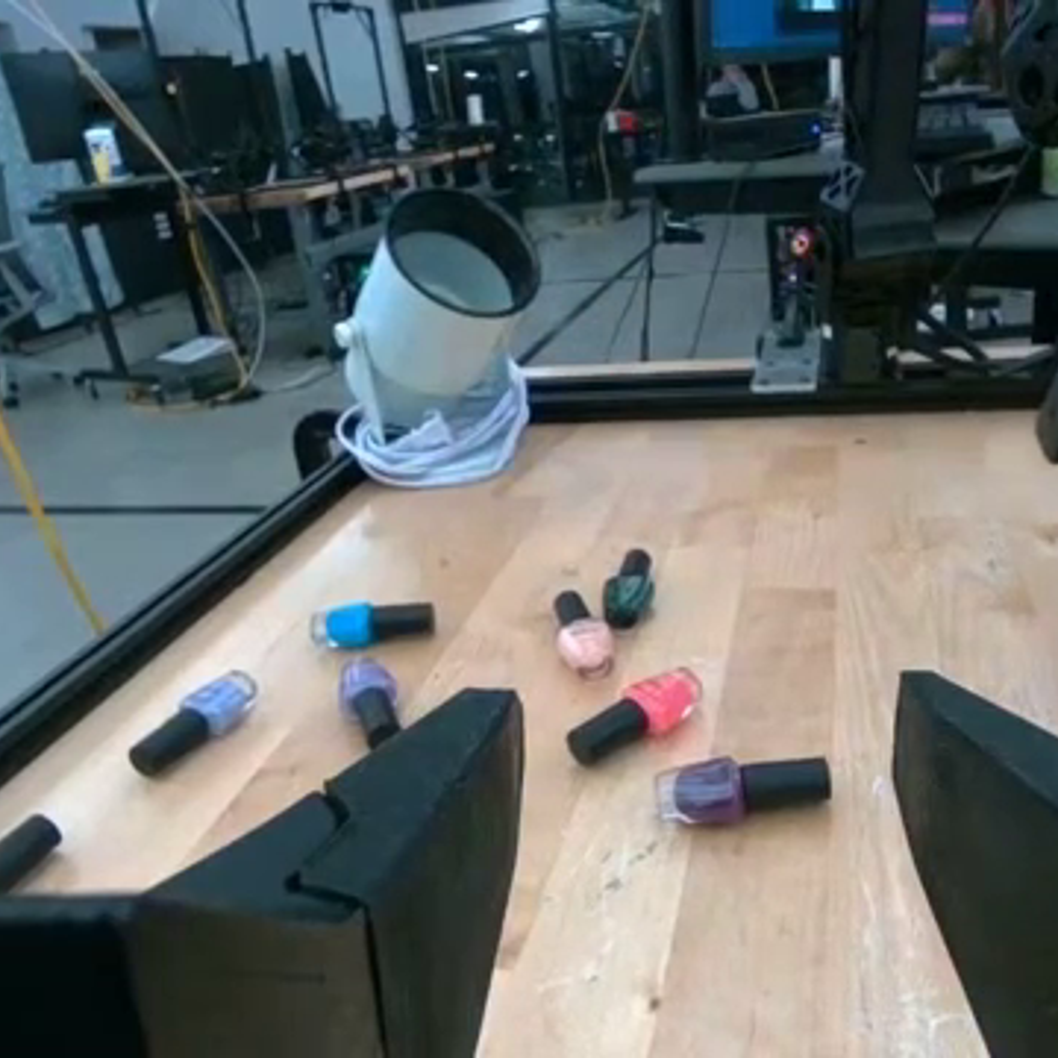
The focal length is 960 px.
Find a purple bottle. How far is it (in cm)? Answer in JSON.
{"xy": [709, 792], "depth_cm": 34.2}
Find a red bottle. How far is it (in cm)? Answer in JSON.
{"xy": [656, 703], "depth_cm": 39.4}
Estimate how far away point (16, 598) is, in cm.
245.4
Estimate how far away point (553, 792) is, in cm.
37.4
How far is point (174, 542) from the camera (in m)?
2.673
